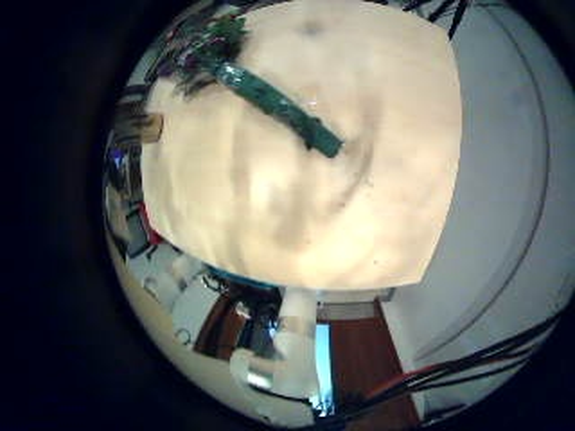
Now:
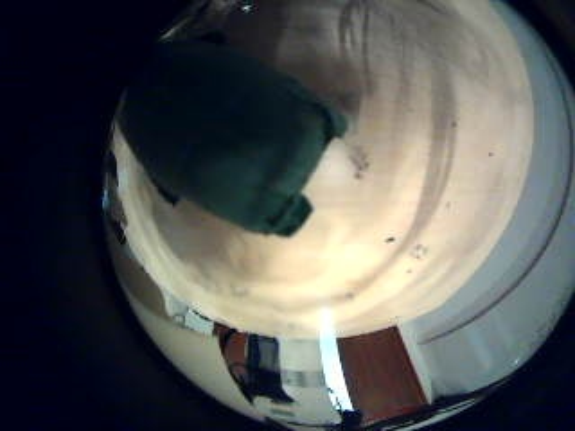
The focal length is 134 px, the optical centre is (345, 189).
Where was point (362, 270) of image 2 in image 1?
[347, 186]
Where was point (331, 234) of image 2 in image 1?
[339, 169]
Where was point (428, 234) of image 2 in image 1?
[367, 176]
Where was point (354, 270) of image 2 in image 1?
[344, 185]
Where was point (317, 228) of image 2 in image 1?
[336, 167]
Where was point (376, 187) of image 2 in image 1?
[349, 158]
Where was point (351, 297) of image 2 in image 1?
[343, 204]
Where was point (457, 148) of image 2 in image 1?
[371, 151]
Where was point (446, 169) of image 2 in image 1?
[368, 156]
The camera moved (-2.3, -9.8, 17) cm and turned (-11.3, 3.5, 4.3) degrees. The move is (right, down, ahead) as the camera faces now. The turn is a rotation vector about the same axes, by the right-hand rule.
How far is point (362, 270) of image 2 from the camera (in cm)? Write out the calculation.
Match in image 1: (347, 186)
Lens distortion: too large to triangulate
Depth ≈ 6.7 cm
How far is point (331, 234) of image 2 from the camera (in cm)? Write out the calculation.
Match in image 1: (339, 169)
Lens distortion: small
Corrected for the turn = (339, 169) rotated by (11.3, -3.5, -4.3) degrees = (328, 141)
Parallax in y = 141 − 234 = -93 px
Pixels from centre = 141 − 189 = -48 px
Depth = (focal length × move down − pixels from centre × move ahead) ÷ parallax = (134 × (-9.8) − (-48) × 17) ÷ (-93) = (-1313.2 − (-816)) ÷ (-93) = -497.2 ÷ (-93) = 5.3 cm
